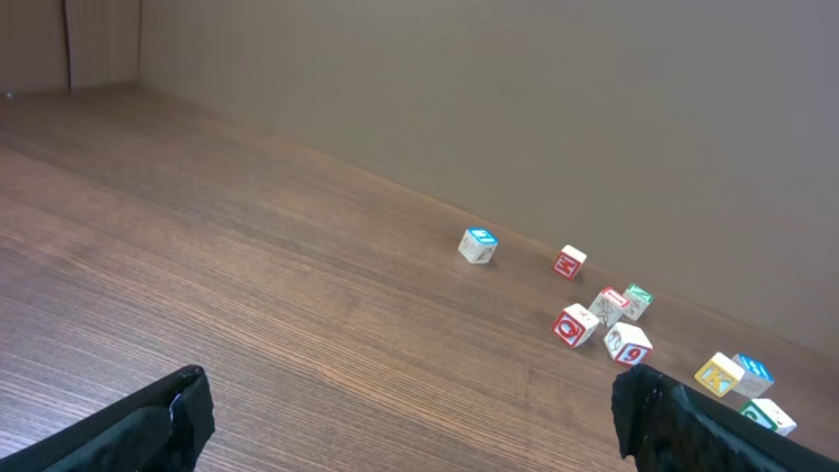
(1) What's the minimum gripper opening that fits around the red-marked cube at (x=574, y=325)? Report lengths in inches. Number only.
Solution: 1.3
